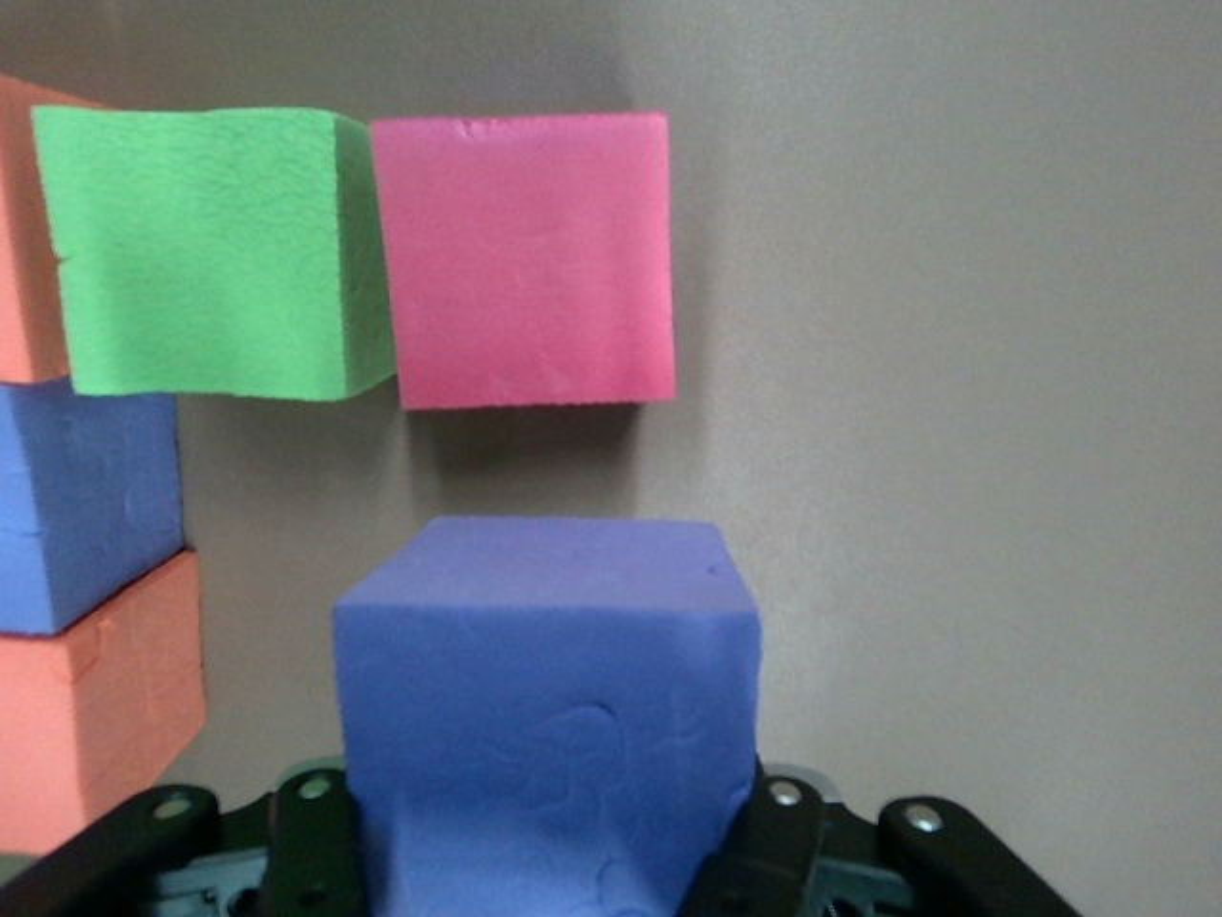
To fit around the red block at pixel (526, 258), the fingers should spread 0.058 m.
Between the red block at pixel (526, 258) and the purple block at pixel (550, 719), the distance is 0.092 m.
